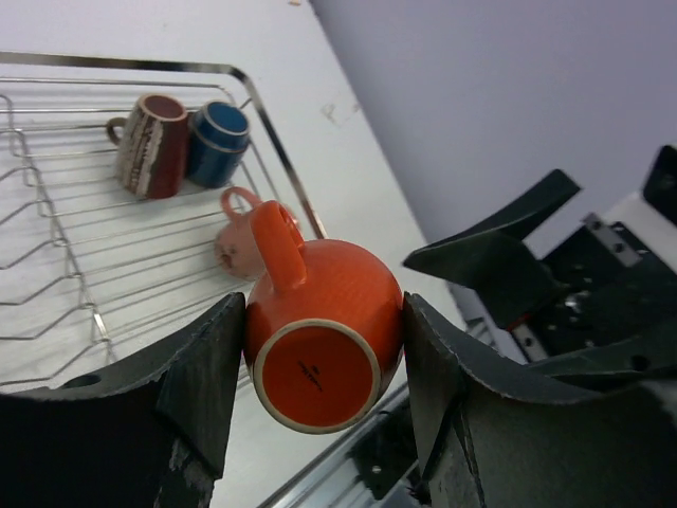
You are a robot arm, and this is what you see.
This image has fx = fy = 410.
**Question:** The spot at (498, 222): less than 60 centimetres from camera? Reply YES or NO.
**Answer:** YES

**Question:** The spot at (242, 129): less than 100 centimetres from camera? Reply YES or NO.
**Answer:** YES

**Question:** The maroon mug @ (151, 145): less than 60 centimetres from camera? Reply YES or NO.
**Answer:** YES

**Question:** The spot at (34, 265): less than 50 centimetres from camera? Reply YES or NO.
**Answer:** YES

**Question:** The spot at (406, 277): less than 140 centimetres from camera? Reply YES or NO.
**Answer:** YES

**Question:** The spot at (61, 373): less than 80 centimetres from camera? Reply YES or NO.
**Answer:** YES

